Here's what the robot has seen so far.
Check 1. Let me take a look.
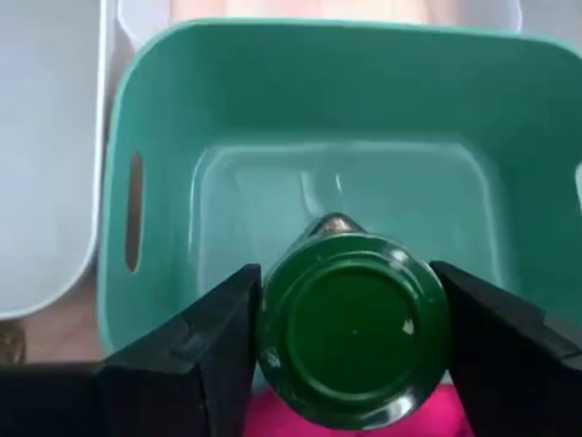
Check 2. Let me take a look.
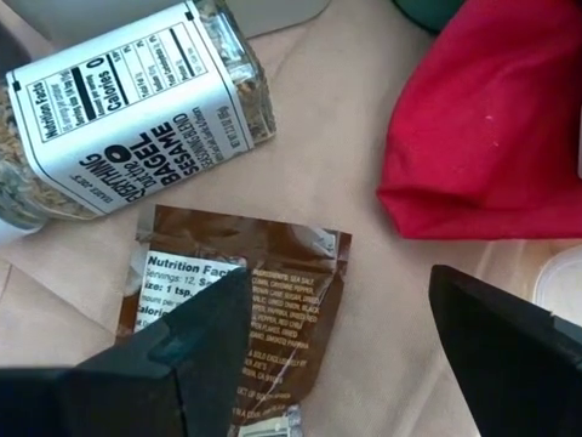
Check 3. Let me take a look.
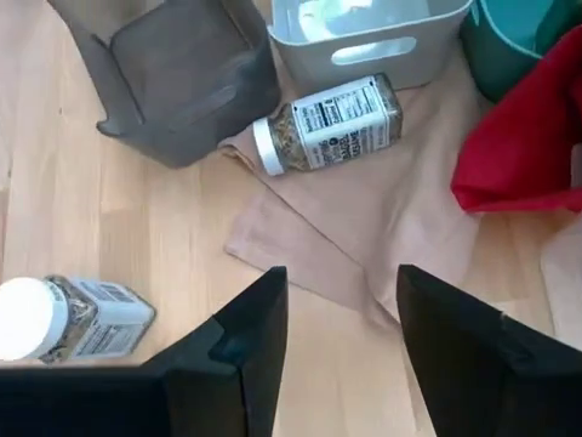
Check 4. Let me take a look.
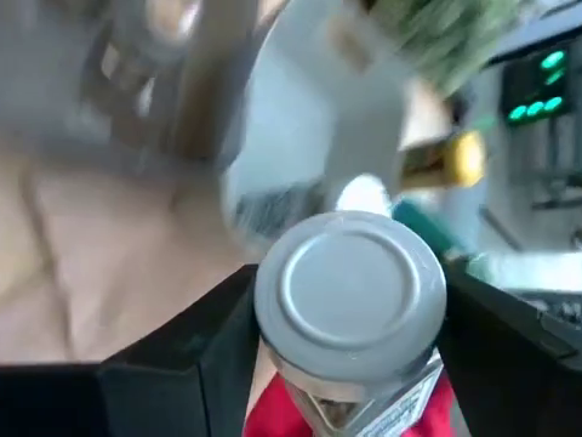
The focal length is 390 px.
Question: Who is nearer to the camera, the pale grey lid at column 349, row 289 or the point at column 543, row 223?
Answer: The pale grey lid at column 349, row 289.

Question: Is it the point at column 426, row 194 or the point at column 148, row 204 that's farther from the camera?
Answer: The point at column 426, row 194.

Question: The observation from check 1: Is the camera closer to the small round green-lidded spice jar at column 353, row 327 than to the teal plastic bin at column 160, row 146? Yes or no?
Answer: Yes.

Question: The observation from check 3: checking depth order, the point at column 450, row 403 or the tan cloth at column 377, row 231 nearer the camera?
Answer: The point at column 450, row 403.

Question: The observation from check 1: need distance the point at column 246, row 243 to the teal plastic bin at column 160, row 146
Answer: 6.7 centimeters.

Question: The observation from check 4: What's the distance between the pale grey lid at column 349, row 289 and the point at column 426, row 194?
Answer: 44.3 centimeters.

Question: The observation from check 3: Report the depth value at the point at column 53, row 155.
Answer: 37.7 centimeters.

